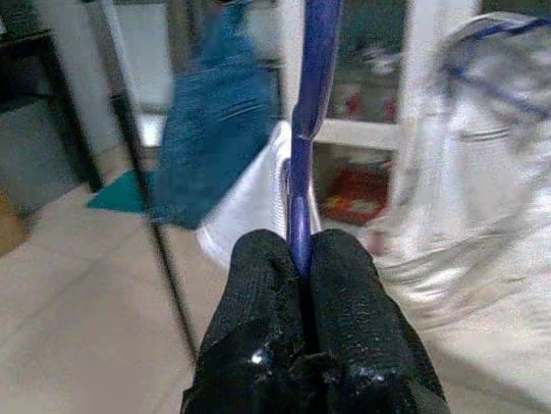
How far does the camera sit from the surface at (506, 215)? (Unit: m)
0.377 m
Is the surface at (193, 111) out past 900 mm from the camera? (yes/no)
No
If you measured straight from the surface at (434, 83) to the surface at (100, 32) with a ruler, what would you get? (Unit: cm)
40.7 cm
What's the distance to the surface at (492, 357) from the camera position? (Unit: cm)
41.4 cm
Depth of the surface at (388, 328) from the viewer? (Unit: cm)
6.4 cm
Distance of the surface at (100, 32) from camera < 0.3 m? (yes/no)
No
